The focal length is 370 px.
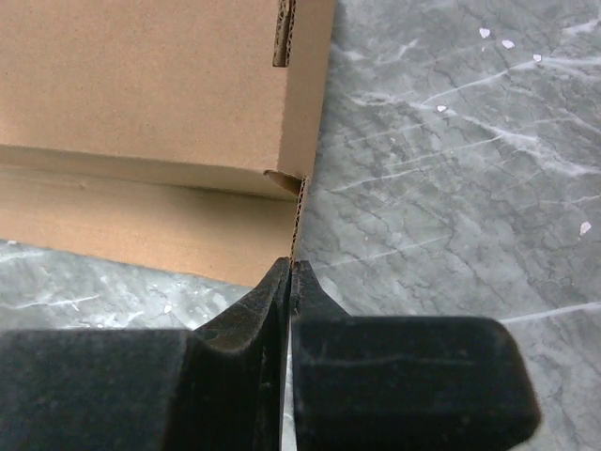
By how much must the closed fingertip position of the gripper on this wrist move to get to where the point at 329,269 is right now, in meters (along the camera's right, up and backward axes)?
(0.013, -0.005, -0.026)

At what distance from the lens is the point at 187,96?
0.113m

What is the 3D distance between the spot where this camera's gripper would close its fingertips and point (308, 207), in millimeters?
35

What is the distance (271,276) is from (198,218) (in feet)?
0.194

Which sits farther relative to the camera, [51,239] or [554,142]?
[51,239]

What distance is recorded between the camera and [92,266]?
0.650 ft

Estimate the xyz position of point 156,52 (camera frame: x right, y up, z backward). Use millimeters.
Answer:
(-47, 53, -114)

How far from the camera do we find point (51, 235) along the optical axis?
19.4 centimetres

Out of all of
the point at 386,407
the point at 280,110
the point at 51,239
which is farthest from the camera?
the point at 51,239

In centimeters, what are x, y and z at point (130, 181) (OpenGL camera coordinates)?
(-8.6, 2.0, -17.8)

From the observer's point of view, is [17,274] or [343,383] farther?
[17,274]

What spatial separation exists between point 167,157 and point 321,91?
67 mm

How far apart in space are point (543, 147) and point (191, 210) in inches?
6.19

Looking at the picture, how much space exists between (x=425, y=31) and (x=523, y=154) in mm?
68

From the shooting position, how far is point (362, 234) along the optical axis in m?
0.172

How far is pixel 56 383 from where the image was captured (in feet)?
0.101

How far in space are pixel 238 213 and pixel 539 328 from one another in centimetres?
14.2

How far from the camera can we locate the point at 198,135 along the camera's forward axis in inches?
4.44

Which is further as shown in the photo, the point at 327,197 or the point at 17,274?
the point at 17,274

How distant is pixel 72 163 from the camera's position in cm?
14.9

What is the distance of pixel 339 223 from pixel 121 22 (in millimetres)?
113

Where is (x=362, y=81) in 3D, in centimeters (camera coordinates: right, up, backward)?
(2.5, 6.4, -16.6)

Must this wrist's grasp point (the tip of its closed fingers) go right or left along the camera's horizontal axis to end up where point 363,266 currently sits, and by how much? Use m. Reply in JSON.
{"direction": "right", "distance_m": 0.029}

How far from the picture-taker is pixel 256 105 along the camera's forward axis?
109 mm

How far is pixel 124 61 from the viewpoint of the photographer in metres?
0.117

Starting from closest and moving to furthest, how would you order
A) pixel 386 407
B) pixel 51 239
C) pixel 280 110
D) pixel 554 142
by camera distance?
pixel 386 407 → pixel 280 110 → pixel 554 142 → pixel 51 239

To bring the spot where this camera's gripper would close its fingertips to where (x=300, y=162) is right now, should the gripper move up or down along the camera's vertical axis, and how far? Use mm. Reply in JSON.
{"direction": "up", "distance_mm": 38}
